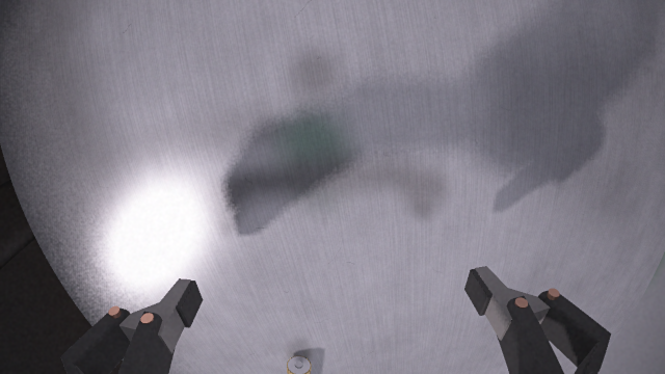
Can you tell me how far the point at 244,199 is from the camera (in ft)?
0.34

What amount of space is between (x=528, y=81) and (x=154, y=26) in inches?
5.88

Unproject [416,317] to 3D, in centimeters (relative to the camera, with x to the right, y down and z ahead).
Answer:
(4.6, 7.1, 13.5)

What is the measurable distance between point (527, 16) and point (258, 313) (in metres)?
0.19

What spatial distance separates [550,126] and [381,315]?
0.13 meters

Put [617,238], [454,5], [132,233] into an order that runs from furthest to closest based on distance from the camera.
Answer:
[617,238] > [132,233] > [454,5]

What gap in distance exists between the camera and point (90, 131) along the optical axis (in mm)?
86

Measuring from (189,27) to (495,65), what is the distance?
0.376ft

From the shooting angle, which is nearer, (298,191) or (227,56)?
(227,56)

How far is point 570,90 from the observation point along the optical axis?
0.09 m

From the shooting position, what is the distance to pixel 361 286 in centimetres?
12.2

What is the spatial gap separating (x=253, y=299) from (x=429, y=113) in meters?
0.11

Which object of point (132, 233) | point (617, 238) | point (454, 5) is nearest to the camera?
point (454, 5)

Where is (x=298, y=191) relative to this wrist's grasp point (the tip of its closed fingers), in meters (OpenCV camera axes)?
(-0.013, -0.035, 0.013)

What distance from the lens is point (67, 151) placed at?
8.7 centimetres

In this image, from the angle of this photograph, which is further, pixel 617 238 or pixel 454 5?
pixel 617 238

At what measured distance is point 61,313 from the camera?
30.3cm

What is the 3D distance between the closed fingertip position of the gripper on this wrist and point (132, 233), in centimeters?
9.7

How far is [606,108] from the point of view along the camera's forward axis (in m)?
0.10

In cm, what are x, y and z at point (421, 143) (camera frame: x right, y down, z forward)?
(3.3, -1.6, 9.8)

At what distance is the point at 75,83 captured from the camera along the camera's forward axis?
7.7 cm

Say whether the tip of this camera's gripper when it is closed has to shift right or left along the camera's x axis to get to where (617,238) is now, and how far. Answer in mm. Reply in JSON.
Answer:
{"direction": "right", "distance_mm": 231}

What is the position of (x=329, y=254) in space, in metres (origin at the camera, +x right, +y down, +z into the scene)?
(-0.001, 0.028, 0.114)

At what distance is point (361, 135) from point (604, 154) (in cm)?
15.0

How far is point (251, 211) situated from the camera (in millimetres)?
104
